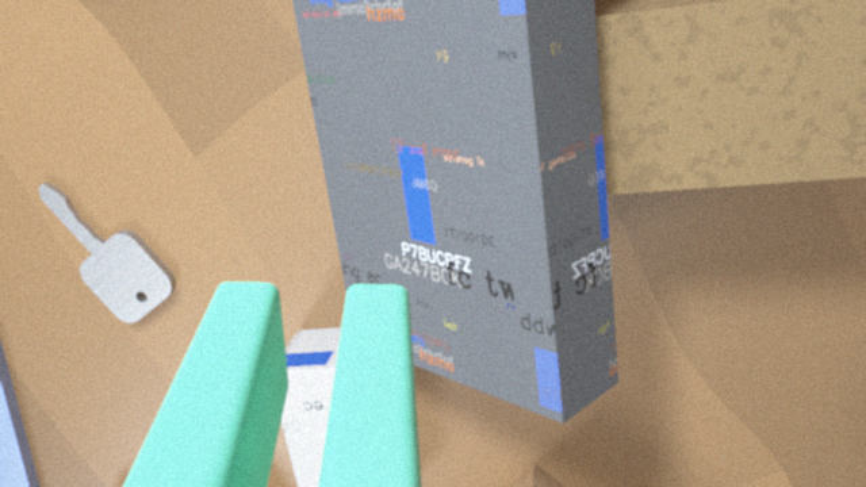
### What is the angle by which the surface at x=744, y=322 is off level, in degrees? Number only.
0

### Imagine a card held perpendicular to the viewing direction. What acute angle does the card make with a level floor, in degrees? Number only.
24

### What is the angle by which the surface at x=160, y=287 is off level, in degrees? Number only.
0

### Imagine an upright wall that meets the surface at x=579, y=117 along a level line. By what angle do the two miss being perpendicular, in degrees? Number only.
55

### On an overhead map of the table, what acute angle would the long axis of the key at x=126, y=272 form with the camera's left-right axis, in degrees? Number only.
50

